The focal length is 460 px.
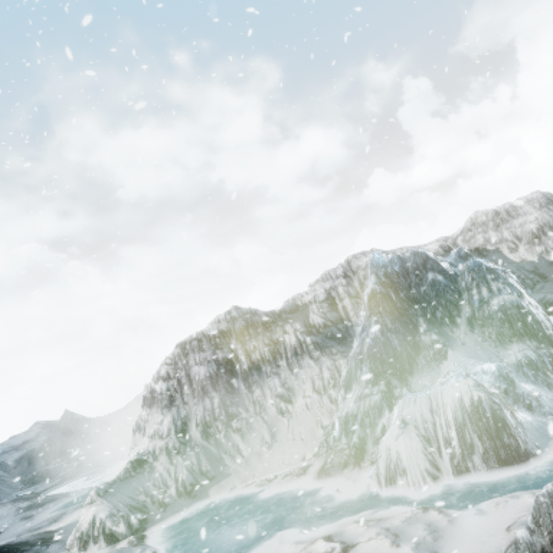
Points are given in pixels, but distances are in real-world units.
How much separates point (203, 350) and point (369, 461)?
8359mm

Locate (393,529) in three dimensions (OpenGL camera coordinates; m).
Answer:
(1.71, -3.69, -6.12)

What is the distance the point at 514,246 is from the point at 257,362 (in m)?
10.2

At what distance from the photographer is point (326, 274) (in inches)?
791

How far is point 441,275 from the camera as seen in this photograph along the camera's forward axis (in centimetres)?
1499

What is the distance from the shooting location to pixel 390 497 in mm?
7986

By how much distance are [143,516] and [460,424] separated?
824 centimetres

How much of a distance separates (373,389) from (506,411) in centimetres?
447

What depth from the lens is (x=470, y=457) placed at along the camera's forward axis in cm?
759

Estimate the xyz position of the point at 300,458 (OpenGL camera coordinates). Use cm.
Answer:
(67, -512, -1223)

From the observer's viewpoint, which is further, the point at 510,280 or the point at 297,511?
the point at 510,280

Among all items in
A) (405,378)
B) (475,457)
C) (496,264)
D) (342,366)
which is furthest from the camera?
(496,264)

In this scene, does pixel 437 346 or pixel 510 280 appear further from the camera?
pixel 510 280

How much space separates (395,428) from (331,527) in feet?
7.98

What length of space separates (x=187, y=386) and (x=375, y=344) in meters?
6.72

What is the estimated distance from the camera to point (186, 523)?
10.8 meters

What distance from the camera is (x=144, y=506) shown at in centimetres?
1160

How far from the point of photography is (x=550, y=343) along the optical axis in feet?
36.7

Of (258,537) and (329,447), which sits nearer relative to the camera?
(258,537)

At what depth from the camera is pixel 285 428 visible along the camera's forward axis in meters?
13.8

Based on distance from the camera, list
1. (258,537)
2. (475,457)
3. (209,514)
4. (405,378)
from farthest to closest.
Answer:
(405,378), (209,514), (258,537), (475,457)

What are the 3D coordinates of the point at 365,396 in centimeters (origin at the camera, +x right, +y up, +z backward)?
(239, -327, -1188)

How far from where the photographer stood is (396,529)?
20.0 feet
